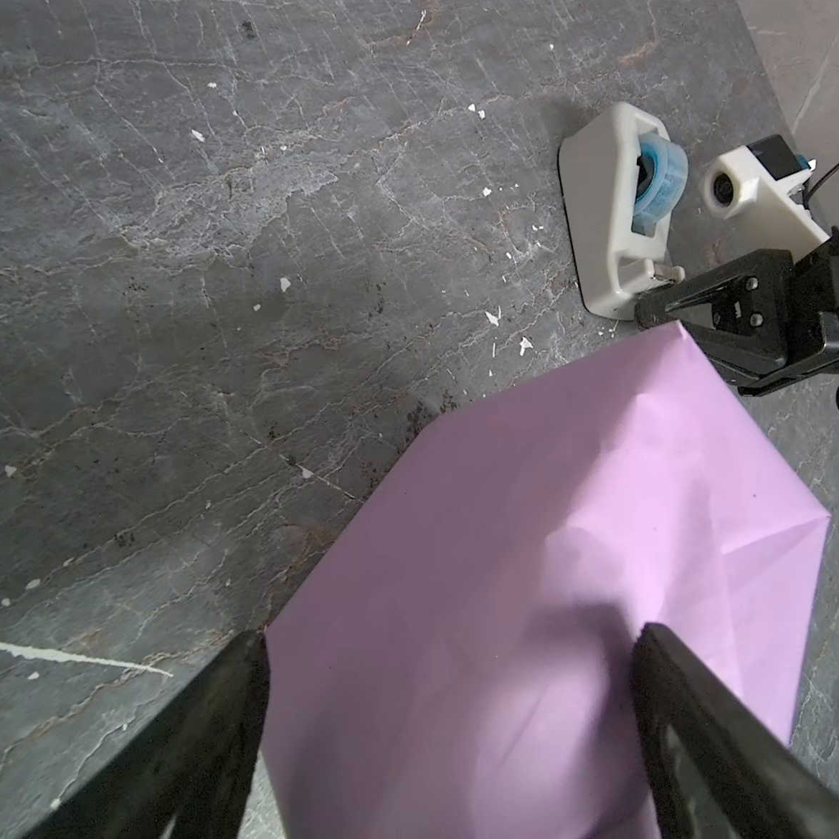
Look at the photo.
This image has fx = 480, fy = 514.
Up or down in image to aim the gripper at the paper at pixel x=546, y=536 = Up.
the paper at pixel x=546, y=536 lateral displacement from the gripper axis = 0.8 inches right.
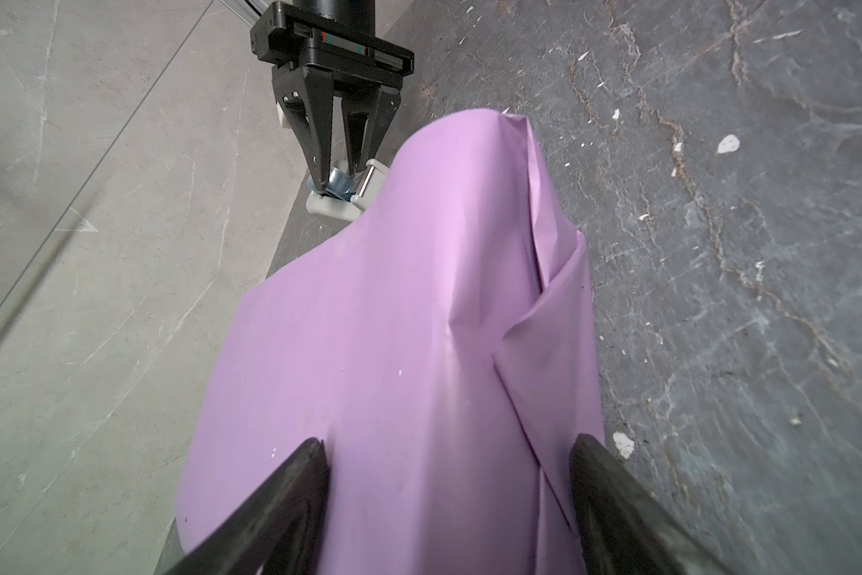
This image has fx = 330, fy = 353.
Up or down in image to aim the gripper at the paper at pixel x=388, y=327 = Up.
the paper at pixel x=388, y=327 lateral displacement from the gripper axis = 0.6 inches left.
